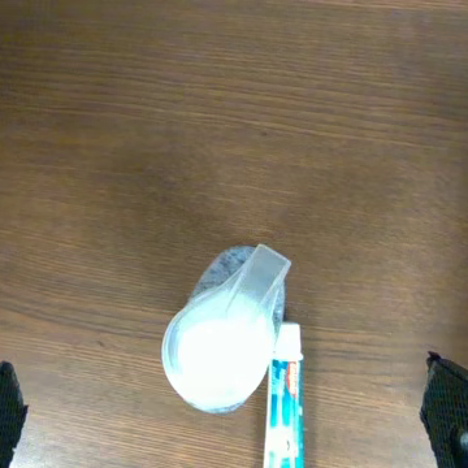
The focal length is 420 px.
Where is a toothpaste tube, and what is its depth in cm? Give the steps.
Position in the image: (284, 414)
Opposite edges: (268, 395), (300, 395)
Size in the image = 300 - 268 = 32 px
Real size ~ 2.1 cm
Depth = focal length * real size / size in the image = 420 * 2.1 / 32 = 27.6 cm
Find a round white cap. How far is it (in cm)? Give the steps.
Position in the image: (286, 351)
Opposite edges: (288, 323), (288, 359)
Size in the image = 359 - 323 = 36 px
Real size ~ 2.3 cm
Depth = focal length * real size / size in the image = 420 * 2.3 / 36 = 26.8 cm
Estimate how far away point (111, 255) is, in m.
0.316
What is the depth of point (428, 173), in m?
0.300
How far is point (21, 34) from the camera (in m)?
0.346
